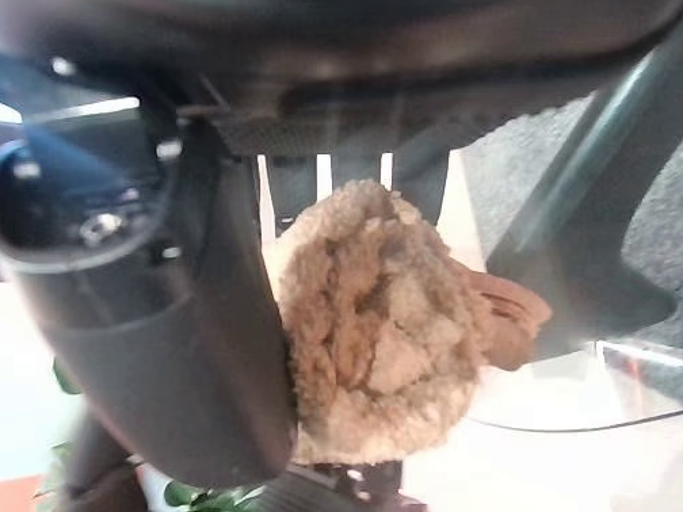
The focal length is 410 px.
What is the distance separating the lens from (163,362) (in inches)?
2.44

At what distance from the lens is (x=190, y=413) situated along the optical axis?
2.82 inches

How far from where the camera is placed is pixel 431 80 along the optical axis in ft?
0.185

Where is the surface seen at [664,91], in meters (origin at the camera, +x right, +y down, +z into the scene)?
(0.233, -0.119, 0.312)

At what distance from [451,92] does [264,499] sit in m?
0.191

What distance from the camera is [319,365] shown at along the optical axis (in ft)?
0.260

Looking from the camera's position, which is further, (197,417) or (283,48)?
(197,417)

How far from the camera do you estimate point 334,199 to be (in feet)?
0.294

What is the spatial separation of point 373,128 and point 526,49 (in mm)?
25

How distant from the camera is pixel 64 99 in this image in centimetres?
4.9

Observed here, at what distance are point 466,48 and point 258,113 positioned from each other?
0.097 ft

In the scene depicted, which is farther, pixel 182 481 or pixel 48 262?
pixel 182 481

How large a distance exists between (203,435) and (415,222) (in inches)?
2.39

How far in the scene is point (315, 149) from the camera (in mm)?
79

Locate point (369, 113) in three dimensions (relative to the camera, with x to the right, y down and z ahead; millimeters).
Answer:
(4, -22, 63)

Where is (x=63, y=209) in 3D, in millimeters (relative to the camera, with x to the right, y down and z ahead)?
(-38, -6, 53)

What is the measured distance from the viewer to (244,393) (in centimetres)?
7.6

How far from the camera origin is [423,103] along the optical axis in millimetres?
61
